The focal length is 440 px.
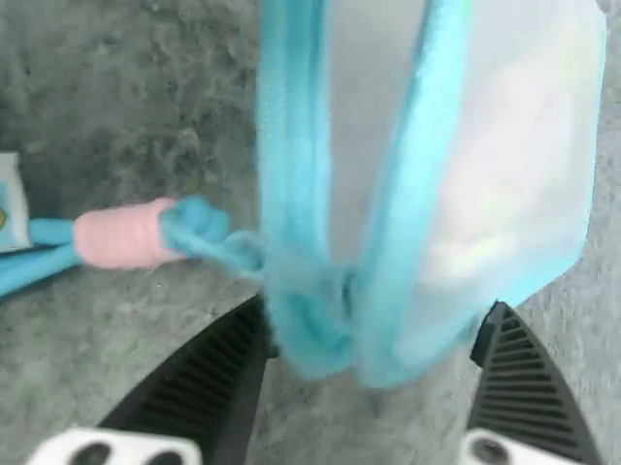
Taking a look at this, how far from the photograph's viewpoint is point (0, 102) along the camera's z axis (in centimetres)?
12.4

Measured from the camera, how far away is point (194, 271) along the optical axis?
0.148 metres

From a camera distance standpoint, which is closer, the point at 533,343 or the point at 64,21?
the point at 533,343

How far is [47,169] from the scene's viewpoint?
0.129 metres

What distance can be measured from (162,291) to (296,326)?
52 millimetres

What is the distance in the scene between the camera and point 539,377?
0.310 feet

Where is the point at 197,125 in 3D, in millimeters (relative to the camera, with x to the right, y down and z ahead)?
(-41, -36, 148)

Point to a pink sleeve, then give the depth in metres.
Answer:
(121,233), 0.119 metres

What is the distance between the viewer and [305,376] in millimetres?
166

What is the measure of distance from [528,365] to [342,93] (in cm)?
12.1

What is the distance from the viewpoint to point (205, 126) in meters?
0.150

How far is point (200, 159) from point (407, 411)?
134 mm

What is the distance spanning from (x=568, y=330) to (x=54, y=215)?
25.3 centimetres

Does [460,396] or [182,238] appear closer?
[182,238]

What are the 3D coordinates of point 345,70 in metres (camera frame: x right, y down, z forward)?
(0.011, -0.066, 0.177)

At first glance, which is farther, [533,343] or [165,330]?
[165,330]

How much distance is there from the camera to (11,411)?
4.91 inches

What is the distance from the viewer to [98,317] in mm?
135
